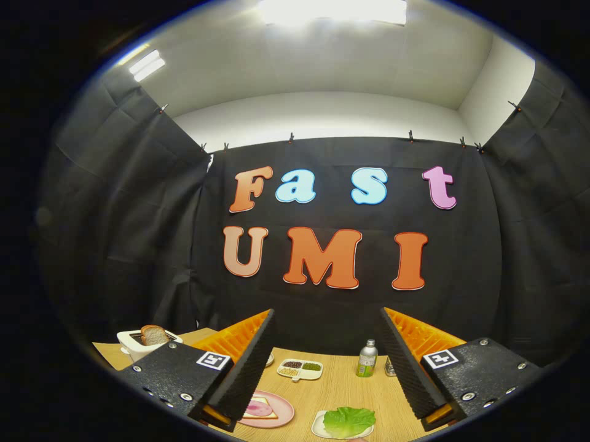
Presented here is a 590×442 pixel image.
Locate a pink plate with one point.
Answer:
(281, 410)

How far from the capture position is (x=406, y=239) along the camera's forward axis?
847 mm

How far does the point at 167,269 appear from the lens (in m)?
1.06

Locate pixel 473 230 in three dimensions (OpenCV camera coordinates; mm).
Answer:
(928, 47, 755)

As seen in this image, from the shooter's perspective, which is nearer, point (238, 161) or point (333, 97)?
point (238, 161)

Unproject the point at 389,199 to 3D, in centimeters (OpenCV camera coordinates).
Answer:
(48.5, -13.1, 95.5)

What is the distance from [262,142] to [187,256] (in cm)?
115.4

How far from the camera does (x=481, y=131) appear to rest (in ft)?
4.47

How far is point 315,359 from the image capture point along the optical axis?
2.193 ft

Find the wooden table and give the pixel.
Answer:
[336,383]

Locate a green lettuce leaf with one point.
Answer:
(349,421)

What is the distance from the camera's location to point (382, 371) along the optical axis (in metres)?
0.50

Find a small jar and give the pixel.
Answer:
(389, 368)

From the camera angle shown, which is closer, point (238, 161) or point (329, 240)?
point (329, 240)

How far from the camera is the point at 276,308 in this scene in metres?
0.94

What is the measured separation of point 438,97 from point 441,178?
208.7 centimetres

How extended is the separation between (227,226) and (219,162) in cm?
66.2

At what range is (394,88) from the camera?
71.83 inches

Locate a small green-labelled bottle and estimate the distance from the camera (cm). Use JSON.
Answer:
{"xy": [366, 359], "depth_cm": 48.5}

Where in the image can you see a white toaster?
[137,346]

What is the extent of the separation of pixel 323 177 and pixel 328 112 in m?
1.45

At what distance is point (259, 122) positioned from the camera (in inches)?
83.98

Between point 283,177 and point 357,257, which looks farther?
point 283,177
